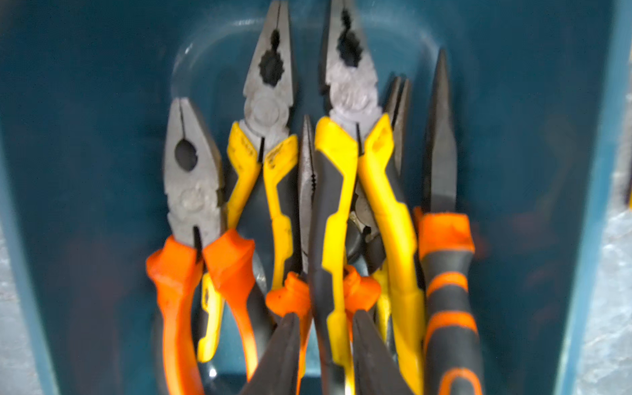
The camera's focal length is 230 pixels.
Between the point at (546, 253) and the point at (270, 253), the nearer to the camera turns out to be the point at (546, 253).
Between the point at (79, 81) and the point at (206, 324), the nearer to the camera turns out to be the point at (79, 81).
Between the point at (530, 354) and the point at (396, 48), the nearer to the camera turns out to be the point at (530, 354).
The direct distance between the point at (396, 48) and the point at (446, 253) works out to 88 mm.
The estimated depth of the point at (446, 253) from the camera is 81 mm.
